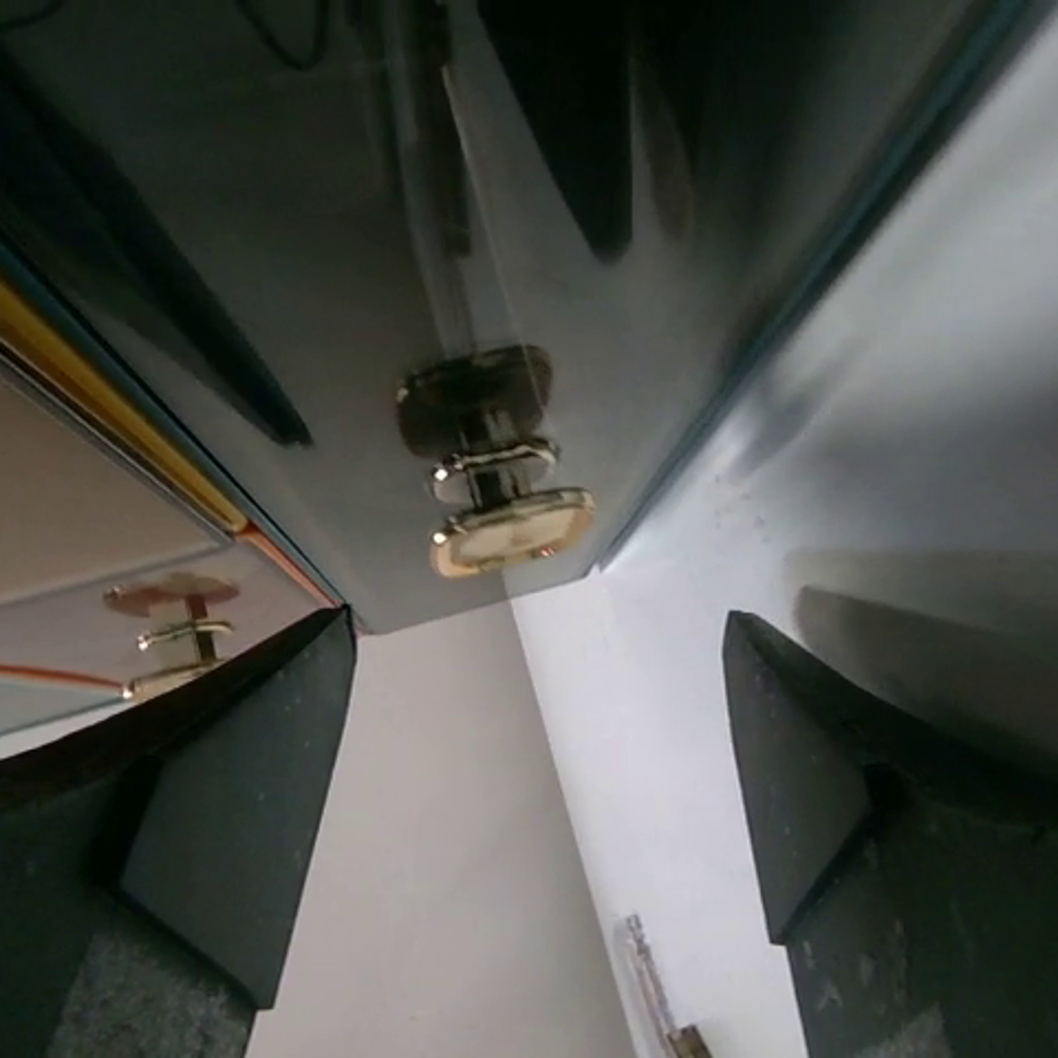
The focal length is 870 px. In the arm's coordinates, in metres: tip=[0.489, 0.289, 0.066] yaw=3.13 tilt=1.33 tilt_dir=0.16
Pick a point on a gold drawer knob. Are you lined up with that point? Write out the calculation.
Gold drawer knob: at (505, 530)
Going straight down, the gripper lands at: (784, 577)
Offset right in the picture ≈ -0.011 m
Offset up in the picture ≈ 0.018 m
Picture right, in the arm's axes = (cos(yaw), sin(yaw)) = (cos(3.13), sin(3.13)) = (-1.000, 0.012)
Picture up, in the arm's axes = (-sin(yaw), cos(yaw)) = (-0.012, -1.000)
Move = offset right × picture right + offset up × picture up = -0.011 × (-1.000, 0.012) + 0.018 × (-0.012, -1.000) = (0.011, -0.018) m
Goal = tip + move = (0.489, 0.289) + (0.011, -0.018) = (0.500, 0.271) m
Length of the move = √(0.011² + (-0.018)²) = 0.021 m
Lined up (within 0.02 m)? 0.021 ≥ 0.02, so no
